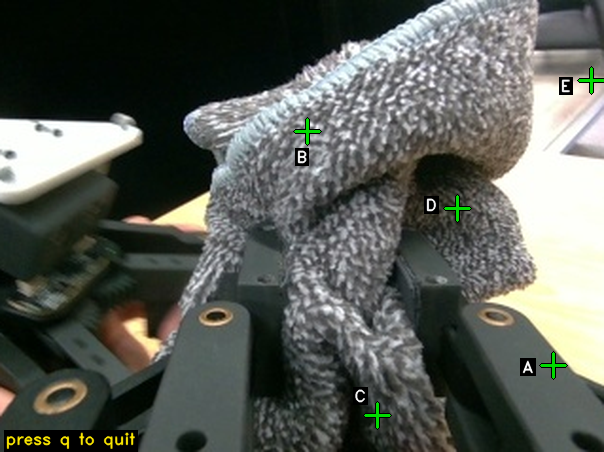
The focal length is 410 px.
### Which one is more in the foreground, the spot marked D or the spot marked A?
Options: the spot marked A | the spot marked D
the spot marked A

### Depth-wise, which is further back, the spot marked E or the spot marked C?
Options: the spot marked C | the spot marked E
the spot marked E

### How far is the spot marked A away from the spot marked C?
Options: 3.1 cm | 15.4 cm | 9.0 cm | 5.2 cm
3.1 cm

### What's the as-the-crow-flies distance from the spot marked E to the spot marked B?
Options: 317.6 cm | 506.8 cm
317.6 cm

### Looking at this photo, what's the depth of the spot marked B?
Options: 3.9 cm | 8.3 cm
8.3 cm

